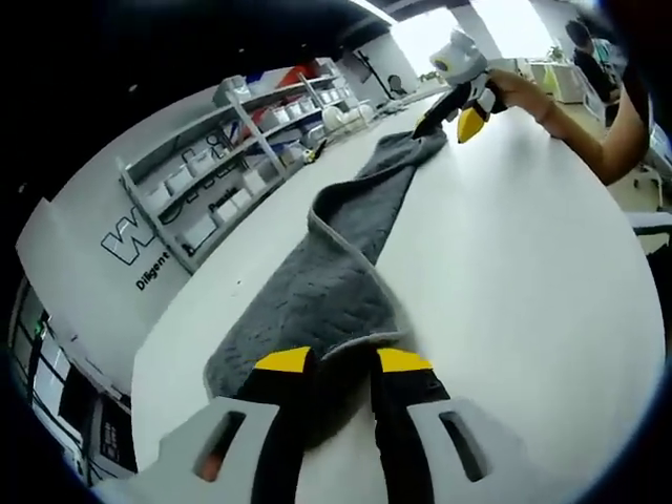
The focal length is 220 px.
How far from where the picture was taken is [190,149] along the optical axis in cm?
215.3

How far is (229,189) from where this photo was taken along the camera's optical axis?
257.7 centimetres

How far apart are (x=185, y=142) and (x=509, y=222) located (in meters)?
2.972

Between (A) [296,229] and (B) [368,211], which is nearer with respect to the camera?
(B) [368,211]

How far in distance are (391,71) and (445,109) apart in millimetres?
5954

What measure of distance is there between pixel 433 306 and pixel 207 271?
2.505 ft

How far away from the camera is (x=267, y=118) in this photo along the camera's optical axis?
8.467 ft

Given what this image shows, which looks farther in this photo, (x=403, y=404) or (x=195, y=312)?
(x=195, y=312)

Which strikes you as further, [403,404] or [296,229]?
[296,229]

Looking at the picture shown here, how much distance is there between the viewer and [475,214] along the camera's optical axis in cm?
20.5

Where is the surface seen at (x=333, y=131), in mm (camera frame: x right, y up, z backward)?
(-43, 752, -1252)

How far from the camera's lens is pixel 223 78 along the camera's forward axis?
2305mm

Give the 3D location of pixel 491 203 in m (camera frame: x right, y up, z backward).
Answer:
(0.168, 0.054, -0.201)

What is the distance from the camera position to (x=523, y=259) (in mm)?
133

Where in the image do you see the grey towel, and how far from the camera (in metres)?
(348, 263), 0.238 metres

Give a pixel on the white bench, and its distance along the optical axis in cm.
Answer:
(525,272), 12.5 cm

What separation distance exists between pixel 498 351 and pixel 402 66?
20.481ft

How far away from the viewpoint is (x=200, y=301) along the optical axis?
0.487m

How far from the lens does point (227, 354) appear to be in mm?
231
